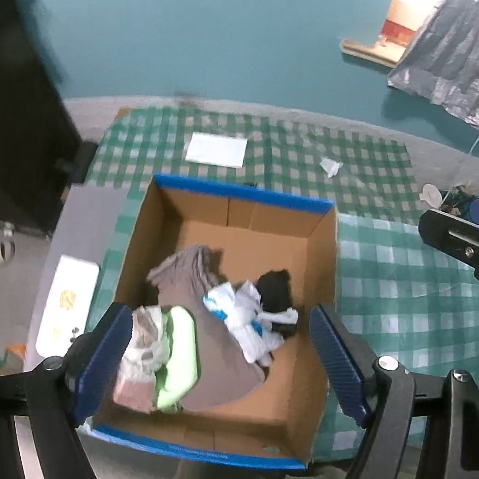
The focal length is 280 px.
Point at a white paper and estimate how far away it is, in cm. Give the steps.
Location: (209, 148)
Edge pixels: (189, 146), (244, 153)
Apparent size = √((244 − 189)² + (153 − 146)²) = 55 px
True size ≈ 18.9 cm
Depth = focal length × true size ÷ apparent size = 280 × 18.9 ÷ 55 = 96.2 cm
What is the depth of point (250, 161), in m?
0.886
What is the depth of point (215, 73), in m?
0.828
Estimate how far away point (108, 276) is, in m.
0.391
